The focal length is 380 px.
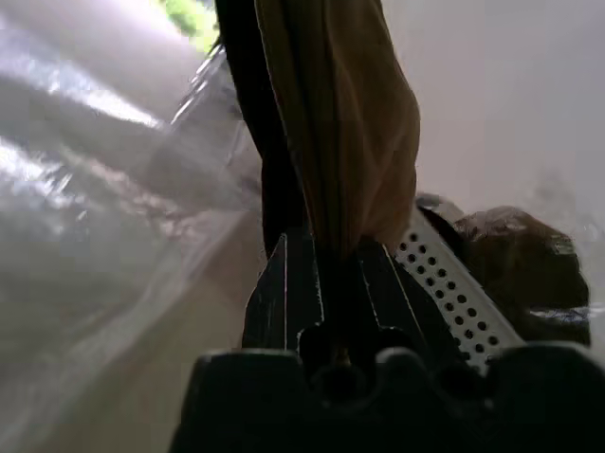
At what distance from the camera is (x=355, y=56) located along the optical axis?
9.5 cm

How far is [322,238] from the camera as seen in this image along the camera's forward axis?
80 mm

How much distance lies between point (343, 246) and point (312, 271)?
0.037 feet

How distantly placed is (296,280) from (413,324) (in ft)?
0.073

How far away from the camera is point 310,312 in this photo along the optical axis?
65 millimetres

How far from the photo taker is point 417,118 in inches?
4.75

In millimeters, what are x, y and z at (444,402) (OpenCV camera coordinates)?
(21, 26, 54)

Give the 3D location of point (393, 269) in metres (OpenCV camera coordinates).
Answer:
(0.018, 0.009, 0.076)

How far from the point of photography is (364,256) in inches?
3.08

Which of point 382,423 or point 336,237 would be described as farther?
point 336,237

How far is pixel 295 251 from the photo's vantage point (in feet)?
0.254

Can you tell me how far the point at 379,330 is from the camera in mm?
64

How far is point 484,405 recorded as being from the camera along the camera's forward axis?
0.168ft

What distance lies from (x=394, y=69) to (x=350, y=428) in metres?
0.095

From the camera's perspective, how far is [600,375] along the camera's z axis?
5.1 cm

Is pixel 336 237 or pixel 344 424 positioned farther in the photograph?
pixel 336 237

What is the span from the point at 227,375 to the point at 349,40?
0.272ft

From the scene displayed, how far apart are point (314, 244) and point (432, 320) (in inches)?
1.11

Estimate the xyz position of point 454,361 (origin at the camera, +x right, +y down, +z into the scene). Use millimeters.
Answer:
(26, 23, 63)

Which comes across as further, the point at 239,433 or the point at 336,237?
the point at 336,237
